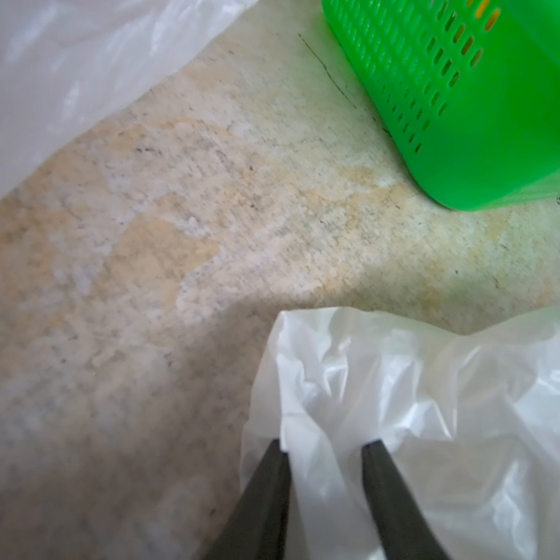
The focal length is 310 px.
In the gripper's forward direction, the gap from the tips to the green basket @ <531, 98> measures 7.8 centimeters.
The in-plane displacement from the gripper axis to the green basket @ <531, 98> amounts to 8.2 centimeters right and 9.1 centimeters up.
